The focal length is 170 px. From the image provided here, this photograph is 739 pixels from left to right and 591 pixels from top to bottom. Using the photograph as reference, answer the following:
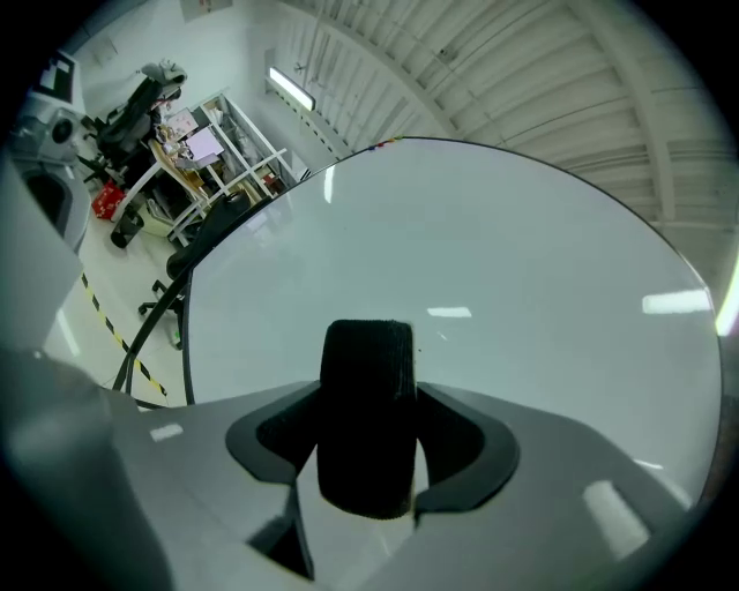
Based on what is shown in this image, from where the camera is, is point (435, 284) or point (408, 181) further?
point (408, 181)

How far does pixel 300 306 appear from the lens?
199mm

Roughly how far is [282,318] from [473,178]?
16.74 inches

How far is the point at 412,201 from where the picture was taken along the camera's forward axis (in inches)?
10.75

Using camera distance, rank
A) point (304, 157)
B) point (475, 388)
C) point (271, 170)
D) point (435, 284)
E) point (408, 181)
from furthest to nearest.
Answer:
1. point (304, 157)
2. point (271, 170)
3. point (408, 181)
4. point (435, 284)
5. point (475, 388)

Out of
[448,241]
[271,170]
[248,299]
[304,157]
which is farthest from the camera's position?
[304,157]

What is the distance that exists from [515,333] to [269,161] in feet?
9.844

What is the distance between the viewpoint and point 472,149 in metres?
0.394

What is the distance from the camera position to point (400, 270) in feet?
0.644

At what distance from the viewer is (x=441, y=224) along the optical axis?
8.87 inches

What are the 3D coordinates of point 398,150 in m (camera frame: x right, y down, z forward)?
(0.090, -0.471, 0.471)

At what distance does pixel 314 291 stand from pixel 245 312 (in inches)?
4.50

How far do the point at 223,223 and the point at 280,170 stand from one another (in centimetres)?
189.3

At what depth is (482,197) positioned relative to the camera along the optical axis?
0.246 meters

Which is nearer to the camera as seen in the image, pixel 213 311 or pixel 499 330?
pixel 499 330

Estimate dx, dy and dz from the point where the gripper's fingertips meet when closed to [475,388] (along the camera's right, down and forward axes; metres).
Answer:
(0.089, 0.021, 0.010)

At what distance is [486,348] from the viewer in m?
0.130

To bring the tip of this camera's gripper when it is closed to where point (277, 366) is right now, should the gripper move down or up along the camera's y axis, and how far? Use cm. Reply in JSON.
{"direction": "down", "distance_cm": 2.2}

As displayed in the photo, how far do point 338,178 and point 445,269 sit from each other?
40.1cm

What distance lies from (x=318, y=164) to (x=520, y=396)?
150.68 inches

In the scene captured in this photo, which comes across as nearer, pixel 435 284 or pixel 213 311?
pixel 435 284

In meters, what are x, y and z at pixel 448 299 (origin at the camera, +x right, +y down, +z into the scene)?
(0.076, 0.005, 0.164)

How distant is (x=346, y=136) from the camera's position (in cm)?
231.0

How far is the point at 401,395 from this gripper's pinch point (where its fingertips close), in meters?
0.030

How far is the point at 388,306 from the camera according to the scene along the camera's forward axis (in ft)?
0.572

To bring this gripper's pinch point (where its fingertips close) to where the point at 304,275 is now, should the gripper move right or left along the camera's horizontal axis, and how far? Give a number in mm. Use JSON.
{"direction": "left", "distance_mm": 84}

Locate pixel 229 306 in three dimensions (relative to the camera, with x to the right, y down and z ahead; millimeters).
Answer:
(-226, 19, 232)
